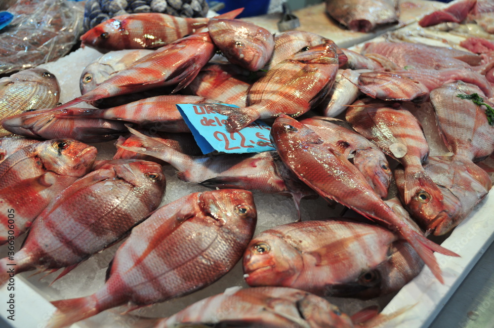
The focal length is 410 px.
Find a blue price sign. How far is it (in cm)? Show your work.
Pixel: (219, 135)
Edges: (177, 107), (273, 148)
Size in pixels = √((273 - 177)² + (148 - 107)²) = 104 px
Real size ≈ 14.3 cm
Distance from the camera = focal length · real size / size in pixels = 410 · 14.3 / 104 = 56.4 cm
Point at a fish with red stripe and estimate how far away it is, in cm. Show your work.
Pixel: (343, 183)
Edges: (273, 125), (442, 279)
Size in pixels = √((442 - 273)² + (279 - 125)²) = 229 px
Real size ≈ 28.2 cm
Distance from the camera = focal length · real size / size in pixels = 410 · 28.2 / 229 = 50.5 cm
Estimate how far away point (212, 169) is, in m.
0.570
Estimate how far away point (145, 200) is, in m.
0.528
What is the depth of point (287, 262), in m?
0.435
